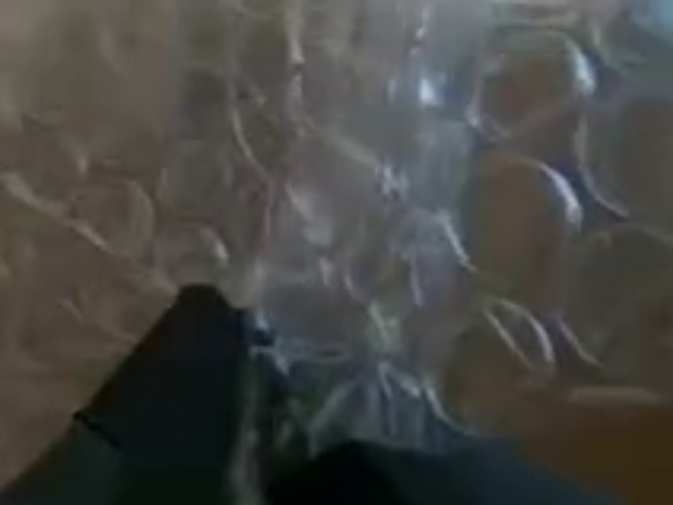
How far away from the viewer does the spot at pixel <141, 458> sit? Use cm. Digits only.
6.8

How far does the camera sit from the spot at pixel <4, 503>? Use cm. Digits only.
6.1

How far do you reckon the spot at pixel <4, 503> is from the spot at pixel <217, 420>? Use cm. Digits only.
1.8

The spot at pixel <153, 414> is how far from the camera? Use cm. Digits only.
7.5

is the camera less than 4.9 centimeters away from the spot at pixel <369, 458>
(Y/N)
N

